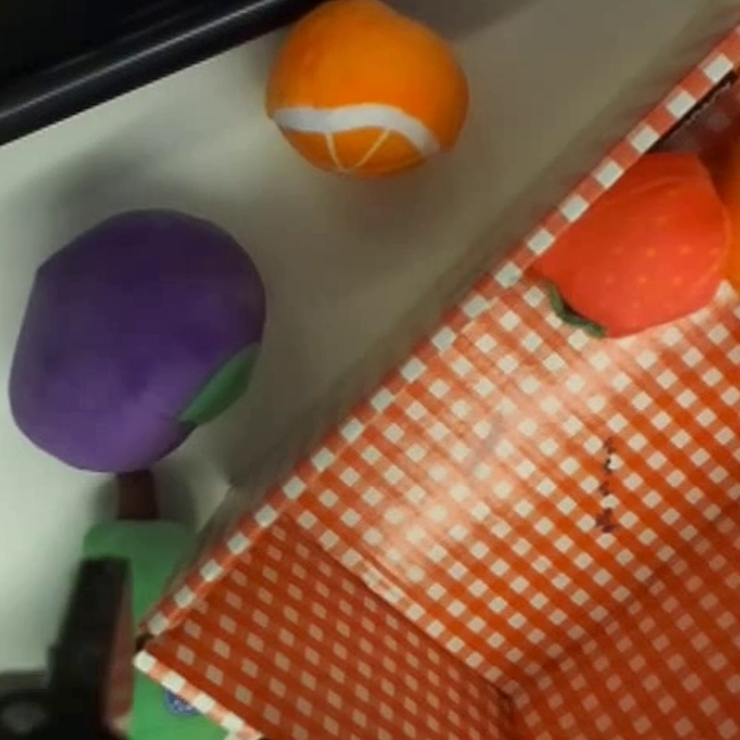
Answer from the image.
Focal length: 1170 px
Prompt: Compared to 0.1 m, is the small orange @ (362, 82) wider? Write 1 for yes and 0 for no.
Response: 0

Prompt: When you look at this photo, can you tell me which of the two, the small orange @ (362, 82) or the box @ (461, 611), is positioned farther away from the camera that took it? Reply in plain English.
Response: Given the small orange @ (362, 82) and the box @ (461, 611), the farther one from the lens is the box.

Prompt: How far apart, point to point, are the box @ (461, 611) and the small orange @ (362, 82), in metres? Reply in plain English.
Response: The real-world distance between the box @ (461, 611) and the small orange @ (362, 82) is approximately 0.195 m.

